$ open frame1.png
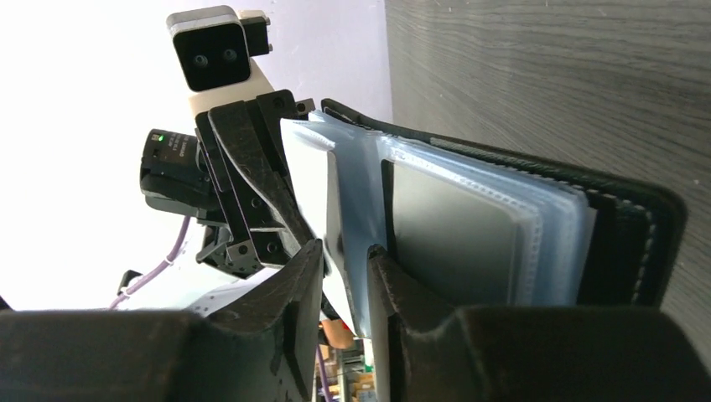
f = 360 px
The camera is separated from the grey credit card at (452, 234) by 3.6 inches.
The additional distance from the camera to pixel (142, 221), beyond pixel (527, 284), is 25.3 inches.
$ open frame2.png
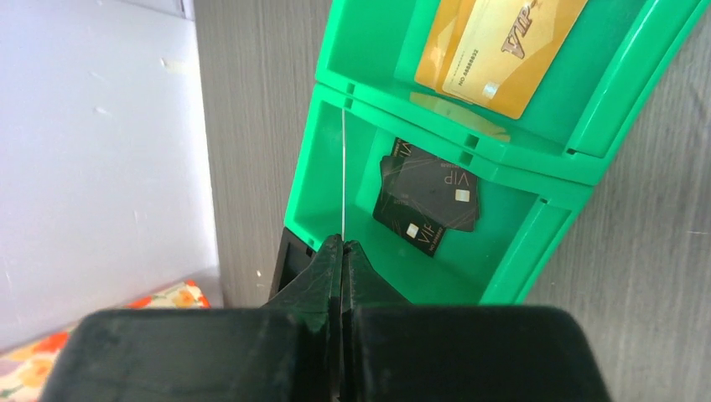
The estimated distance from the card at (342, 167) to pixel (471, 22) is 5.5 inches.
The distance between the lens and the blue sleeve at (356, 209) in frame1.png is 5.1 inches.
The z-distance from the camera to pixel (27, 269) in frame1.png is 29.1 inches.
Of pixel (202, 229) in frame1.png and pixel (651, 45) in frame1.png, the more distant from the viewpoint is pixel (202, 229) in frame1.png.
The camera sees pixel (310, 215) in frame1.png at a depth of 6.3 inches.
